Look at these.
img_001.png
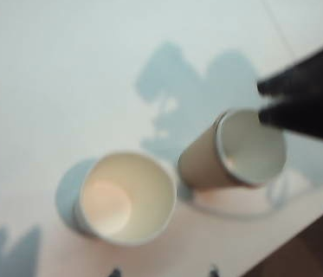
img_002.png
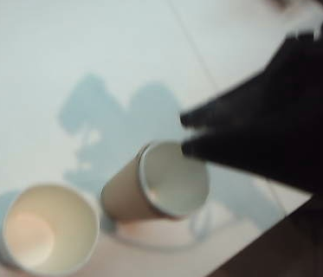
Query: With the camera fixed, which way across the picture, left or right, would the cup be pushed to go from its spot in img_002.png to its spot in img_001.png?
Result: Right.
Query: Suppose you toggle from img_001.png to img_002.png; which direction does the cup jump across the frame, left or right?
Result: Left.
